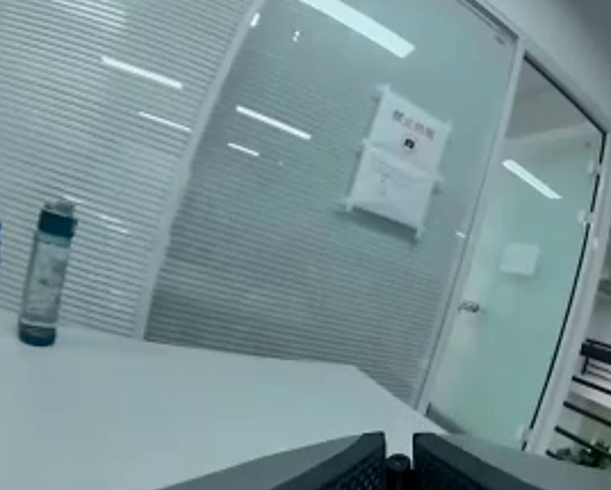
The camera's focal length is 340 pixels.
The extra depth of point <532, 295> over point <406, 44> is 56 cm.
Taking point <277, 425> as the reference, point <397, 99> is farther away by 68 cm.
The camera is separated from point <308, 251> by 120 cm.
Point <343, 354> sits 125 cm from the camera.
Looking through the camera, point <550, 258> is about 177 cm away.
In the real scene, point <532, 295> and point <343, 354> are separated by 139 cm, point to point.
